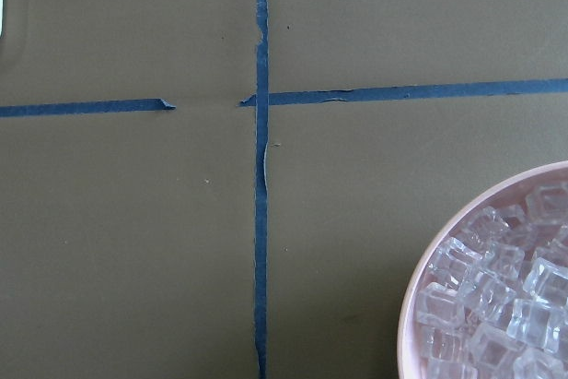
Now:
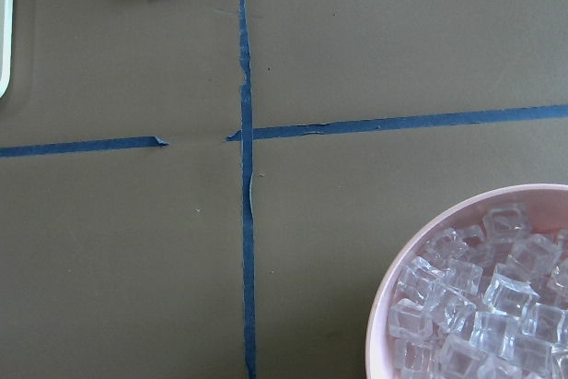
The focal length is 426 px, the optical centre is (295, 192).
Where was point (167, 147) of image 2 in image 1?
[173, 110]
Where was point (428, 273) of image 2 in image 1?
[462, 255]
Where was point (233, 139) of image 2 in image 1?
[247, 104]
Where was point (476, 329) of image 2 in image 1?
[515, 318]
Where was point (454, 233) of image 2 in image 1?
[493, 213]
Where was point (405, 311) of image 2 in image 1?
[434, 295]
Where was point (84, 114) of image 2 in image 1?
[83, 73]
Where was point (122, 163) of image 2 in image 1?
[125, 127]
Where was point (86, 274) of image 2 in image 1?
[83, 246]
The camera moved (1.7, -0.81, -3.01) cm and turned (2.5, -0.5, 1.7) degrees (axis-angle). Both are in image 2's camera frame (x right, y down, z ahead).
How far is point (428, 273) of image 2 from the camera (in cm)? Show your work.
Same point in image 1: (462, 255)
Lens distortion: small
Without the rotation = (462, 255) rotated by (-2.5, 0.5, -1.7) degrees = (470, 269)
Parallax in x = 470 - 428 = 42 px
Pixels from centre = 470 - 295 = 175 px
Depth = (focal length * move right - pixels from centre * move ahead) / parallax = (426 * 1.7 - 175 * (-3.01)) / 42 = (724.2 - (-526.75)) / 42 = 1250.95 / 42 = 29.8 cm
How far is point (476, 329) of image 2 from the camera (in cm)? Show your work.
Same point in image 1: (515, 318)
Lens distortion: small
Without the rotation = (515, 318) rotated by (-2.5, 0.5, -1.7) degrees = (527, 332)
Parallax in x = 527 - 476 = 51 px
Pixels from centre = 527 - 295 = 232 px
Depth = (focal length * move right - pixels from centre * move ahead) / parallax = (426 * 1.7 - 232 * (-3.01)) / 51 = (724.2 - (-698.32)) / 51 = 1422.52 / 51 = 27.9 cm
